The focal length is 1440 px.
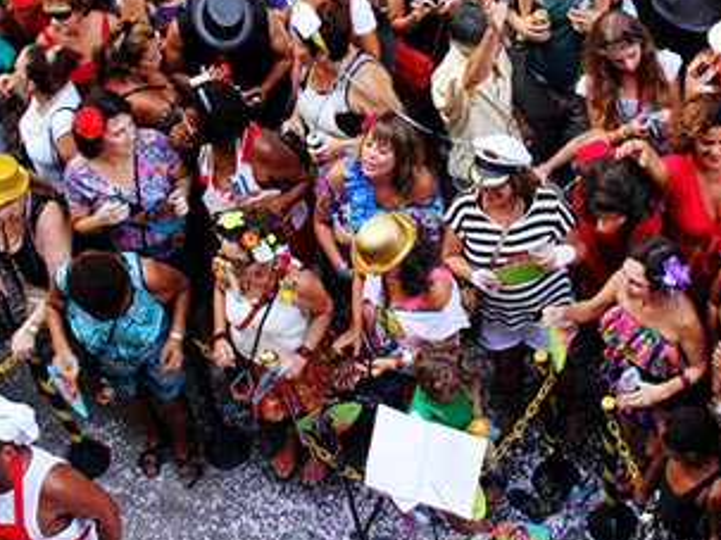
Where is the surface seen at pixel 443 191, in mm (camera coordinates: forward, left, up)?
(7333, -427, 402)

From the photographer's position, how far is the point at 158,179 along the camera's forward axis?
611cm

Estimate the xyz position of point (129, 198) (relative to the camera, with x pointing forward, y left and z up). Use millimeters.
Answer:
(6065, 955, 301)

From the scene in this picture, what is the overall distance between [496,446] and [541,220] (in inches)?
43.1

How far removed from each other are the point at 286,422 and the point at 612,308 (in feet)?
5.49

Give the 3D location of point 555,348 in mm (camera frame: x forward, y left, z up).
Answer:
(5722, -777, -310)

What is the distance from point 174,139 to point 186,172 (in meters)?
0.17

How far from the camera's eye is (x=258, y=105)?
22.1 feet

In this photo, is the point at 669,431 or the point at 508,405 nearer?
the point at 669,431

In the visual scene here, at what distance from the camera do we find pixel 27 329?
19.1 ft

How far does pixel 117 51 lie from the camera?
628cm

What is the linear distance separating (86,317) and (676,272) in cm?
235

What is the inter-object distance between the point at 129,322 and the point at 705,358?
228 cm

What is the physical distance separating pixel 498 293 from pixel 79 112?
1.84 meters

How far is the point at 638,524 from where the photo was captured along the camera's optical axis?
5974 millimetres

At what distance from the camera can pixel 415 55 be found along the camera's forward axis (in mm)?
6785

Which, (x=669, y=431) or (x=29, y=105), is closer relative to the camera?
(x=669, y=431)

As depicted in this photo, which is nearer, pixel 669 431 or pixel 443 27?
pixel 669 431

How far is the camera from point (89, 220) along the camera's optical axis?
6.04 m

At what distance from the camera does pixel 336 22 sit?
615 centimetres

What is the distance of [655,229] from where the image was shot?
18.6ft
